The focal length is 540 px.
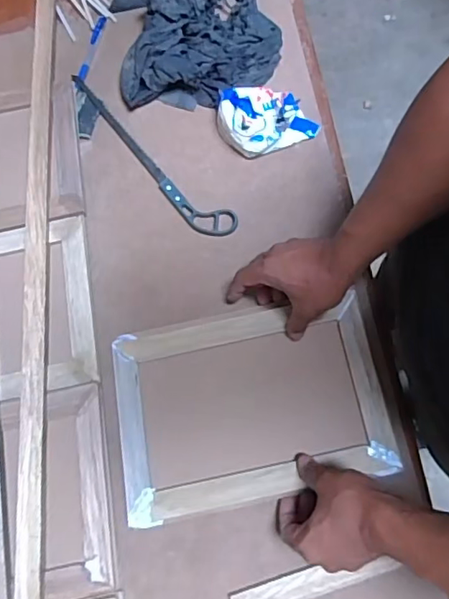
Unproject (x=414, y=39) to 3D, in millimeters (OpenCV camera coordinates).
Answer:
(587, -798, 1518)

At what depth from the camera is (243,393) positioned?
0.650 m

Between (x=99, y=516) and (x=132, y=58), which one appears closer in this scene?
(x=99, y=516)

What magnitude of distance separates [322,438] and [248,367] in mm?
114

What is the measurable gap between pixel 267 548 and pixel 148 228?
39.3 centimetres

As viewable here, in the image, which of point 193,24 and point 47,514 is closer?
point 47,514

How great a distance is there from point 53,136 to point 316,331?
431mm

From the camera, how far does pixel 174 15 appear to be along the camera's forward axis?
2.286 feet

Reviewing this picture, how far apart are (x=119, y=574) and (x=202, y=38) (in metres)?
0.648

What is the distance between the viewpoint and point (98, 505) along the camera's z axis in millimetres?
632

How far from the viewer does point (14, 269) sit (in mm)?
692

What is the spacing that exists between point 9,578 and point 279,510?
0.285 metres

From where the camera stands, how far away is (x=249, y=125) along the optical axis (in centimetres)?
66.3

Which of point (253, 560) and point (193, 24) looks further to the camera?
point (193, 24)

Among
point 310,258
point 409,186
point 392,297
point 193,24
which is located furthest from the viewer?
point 193,24

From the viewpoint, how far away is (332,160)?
0.692m

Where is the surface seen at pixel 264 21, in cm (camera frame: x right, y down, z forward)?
(5.5, -39.0, 70.2)

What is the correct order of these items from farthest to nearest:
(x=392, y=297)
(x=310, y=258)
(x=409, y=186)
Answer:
(x=392, y=297), (x=310, y=258), (x=409, y=186)

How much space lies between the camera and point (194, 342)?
2.154 ft

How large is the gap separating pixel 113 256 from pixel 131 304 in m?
0.071

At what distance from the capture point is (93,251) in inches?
27.92

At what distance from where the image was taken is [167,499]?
0.627 meters

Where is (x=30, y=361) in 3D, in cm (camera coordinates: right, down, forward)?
(-22.0, 6.7, 64.9)
